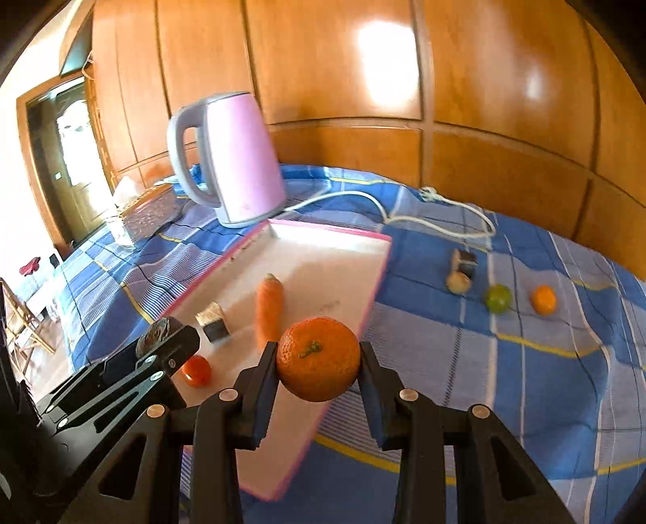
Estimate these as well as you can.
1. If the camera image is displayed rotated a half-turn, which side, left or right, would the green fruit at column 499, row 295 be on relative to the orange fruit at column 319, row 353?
Left
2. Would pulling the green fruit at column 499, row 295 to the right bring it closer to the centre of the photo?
No
